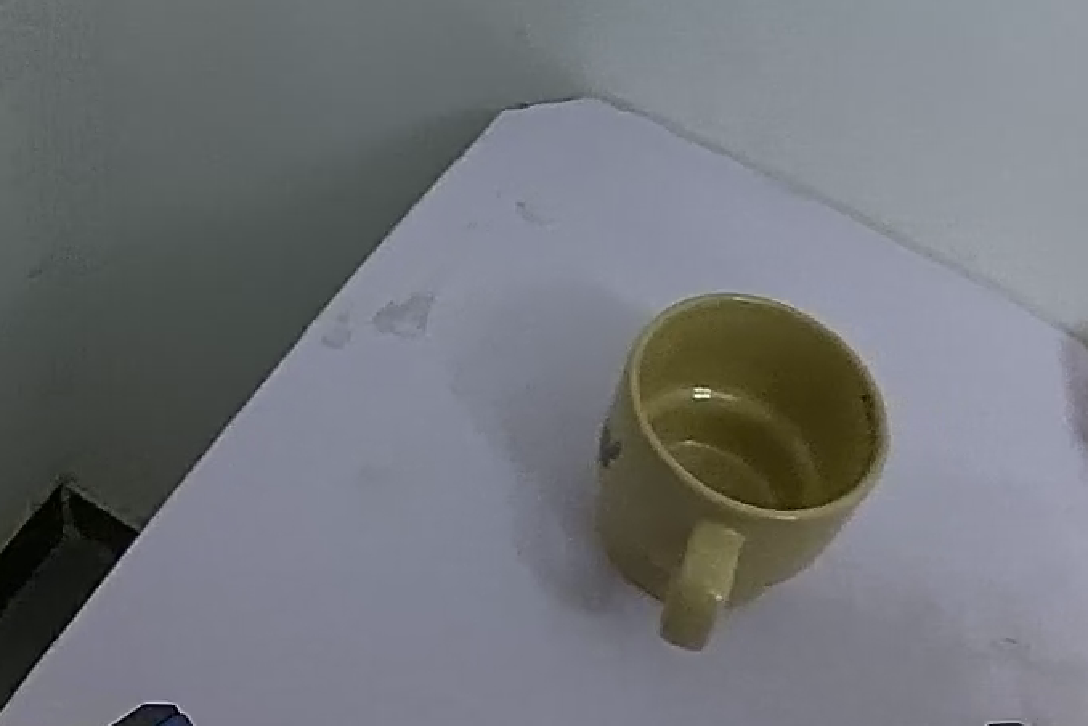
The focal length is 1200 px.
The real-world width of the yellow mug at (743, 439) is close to 10.3 cm.
